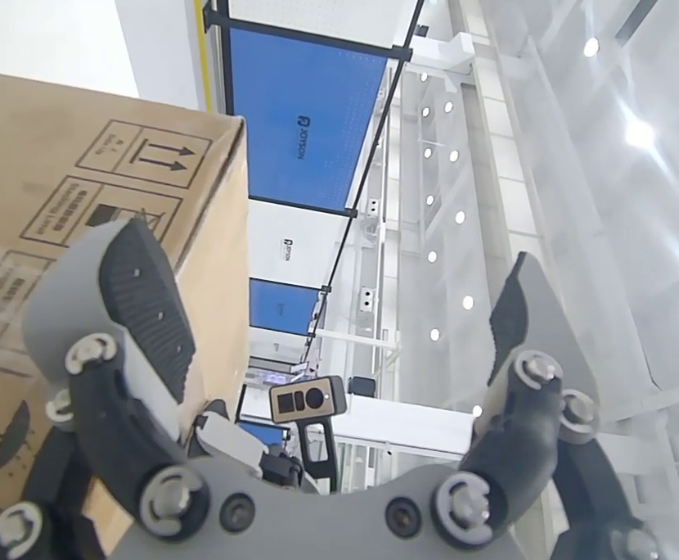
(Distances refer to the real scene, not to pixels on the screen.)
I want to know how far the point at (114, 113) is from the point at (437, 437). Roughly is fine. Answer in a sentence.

It comes to 645 centimetres.

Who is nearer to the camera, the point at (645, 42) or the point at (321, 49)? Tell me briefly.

The point at (321, 49).

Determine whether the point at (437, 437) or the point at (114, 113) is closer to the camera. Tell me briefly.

Closer: the point at (114, 113)

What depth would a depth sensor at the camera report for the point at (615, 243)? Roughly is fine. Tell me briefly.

About 556 centimetres from the camera.

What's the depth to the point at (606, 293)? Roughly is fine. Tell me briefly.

554 centimetres or so.

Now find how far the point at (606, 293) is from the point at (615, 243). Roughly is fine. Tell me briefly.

~72 centimetres

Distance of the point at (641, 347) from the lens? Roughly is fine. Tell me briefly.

Depth: 515 centimetres.

